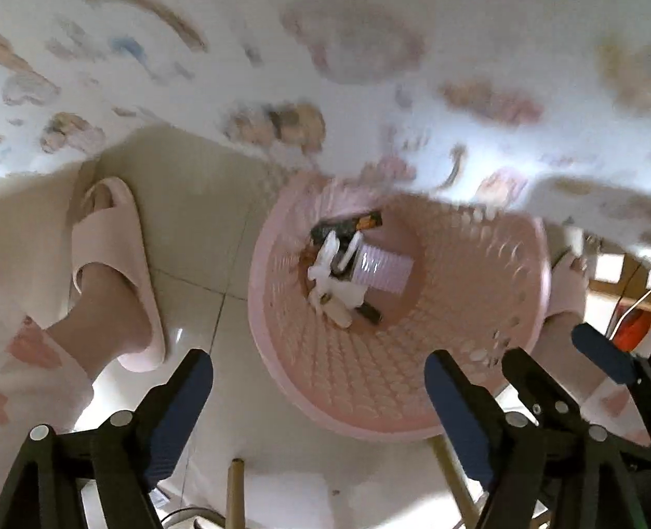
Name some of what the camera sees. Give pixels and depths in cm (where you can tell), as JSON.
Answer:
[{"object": "dark wrapper", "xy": [345, 228], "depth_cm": 41.3}, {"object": "pink perforated basket", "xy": [470, 368]}, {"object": "pink slipper", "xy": [114, 259], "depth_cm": 33.2}, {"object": "cartoon-print white cloth", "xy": [319, 25], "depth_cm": 5.5}, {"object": "pale lilac ribbed packet", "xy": [384, 270], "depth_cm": 40.7}]

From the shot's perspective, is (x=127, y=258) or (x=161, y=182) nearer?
(x=127, y=258)

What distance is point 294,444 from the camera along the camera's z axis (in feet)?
1.47

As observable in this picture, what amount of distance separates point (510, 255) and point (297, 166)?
22.8 centimetres

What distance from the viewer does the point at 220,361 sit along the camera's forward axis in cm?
42.2

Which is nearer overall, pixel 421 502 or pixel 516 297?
pixel 516 297

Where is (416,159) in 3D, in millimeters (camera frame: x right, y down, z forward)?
(36, -42, 119)

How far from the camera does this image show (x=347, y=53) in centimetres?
6.6

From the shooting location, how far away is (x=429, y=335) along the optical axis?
0.35 metres

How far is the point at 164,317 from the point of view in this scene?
407 millimetres

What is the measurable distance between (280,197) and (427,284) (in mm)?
280

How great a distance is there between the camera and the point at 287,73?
7.7cm

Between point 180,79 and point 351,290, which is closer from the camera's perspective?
point 180,79

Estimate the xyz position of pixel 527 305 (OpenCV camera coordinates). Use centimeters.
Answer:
(18.1, 3.6, 24.3)

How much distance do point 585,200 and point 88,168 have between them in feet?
1.72

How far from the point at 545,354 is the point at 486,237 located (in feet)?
0.90

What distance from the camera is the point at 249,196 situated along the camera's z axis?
1.320ft

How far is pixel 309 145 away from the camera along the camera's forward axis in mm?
114
